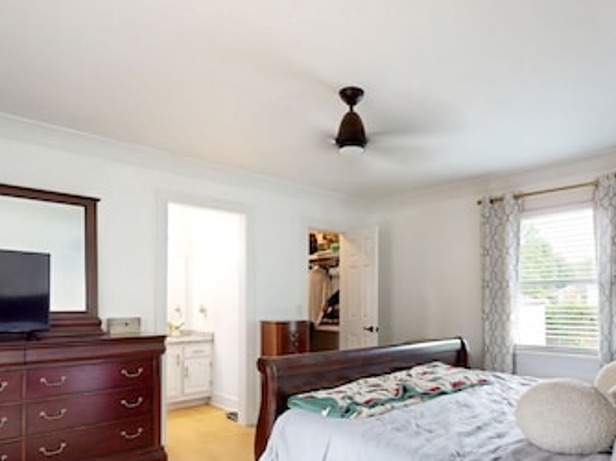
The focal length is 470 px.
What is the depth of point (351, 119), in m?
2.629
